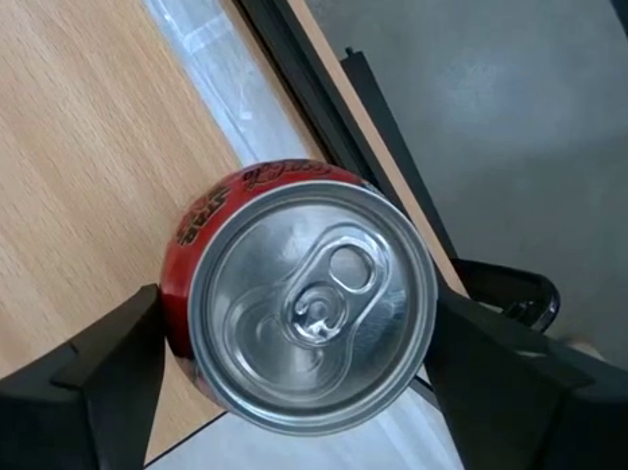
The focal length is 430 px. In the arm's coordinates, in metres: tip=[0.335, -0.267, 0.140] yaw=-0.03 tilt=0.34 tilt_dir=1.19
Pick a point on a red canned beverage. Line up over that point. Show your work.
Red canned beverage: pixel (302, 303)
Where the gripper would land: (294, 314)
Error right in the picture ≈ -0.001 m
Error up in the picture ≈ 0.005 m
Picture right, in the arm's axes = (cos(yaw), sin(yaw)) = (cos(-0.03), sin(-0.03)) = (1.000, -0.030)
Picture up, in the arm's axes = (-sin(yaw), cos(yaw)) = (0.030, 1.000)
Move = error right × picture right + error up × picture up = -0.001 × (1.000, -0.030) + 0.005 × (0.030, 1.000) = (-0.001, 0.005) m
Target = tip + move = (0.335, -0.267) + (-0.001, 0.005) = (0.334, -0.262) m
Length of the move = √((-0.001)² + 0.005²) = 0.005 m
Already lined up (within 0.02 m)? 0.005 < 0.02, so yes
